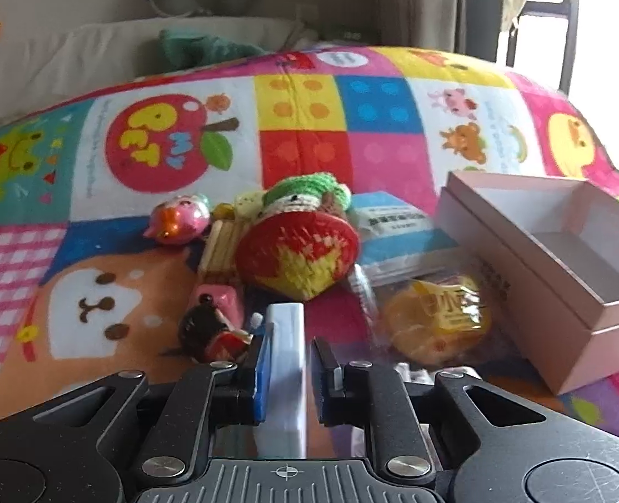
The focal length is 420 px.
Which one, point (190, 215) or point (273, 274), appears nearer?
point (273, 274)

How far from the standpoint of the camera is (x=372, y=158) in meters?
0.45

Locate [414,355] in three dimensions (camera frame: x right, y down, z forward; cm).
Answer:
(6.0, 5.8, 22.4)

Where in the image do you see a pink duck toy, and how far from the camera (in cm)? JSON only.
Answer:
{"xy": [179, 223], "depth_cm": 30.7}

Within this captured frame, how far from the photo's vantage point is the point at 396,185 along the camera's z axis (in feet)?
1.48

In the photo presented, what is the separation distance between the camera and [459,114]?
49.5 cm

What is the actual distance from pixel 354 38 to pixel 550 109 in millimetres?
643

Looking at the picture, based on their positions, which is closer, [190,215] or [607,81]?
[190,215]

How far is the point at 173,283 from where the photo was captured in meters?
0.28

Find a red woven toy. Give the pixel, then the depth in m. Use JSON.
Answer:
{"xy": [295, 250], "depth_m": 0.240}

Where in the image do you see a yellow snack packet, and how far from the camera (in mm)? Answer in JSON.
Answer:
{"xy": [439, 316], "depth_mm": 221}

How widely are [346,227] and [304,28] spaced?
3.119ft

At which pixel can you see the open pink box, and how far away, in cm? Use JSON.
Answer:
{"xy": [573, 278], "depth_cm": 20.2}

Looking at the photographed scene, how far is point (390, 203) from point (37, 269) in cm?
30.3

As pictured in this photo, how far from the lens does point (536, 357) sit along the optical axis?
23.1cm

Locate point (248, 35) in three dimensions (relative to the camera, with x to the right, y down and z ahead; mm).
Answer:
(-151, -557, 965)

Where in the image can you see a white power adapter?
[285,372]

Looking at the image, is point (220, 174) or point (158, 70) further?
point (158, 70)

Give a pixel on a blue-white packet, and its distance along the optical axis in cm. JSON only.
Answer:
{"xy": [396, 228], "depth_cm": 29.8}

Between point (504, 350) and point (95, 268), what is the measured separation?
303 mm

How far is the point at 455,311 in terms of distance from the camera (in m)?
0.23

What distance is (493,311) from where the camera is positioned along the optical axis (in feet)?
0.83

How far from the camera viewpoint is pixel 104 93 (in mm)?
453
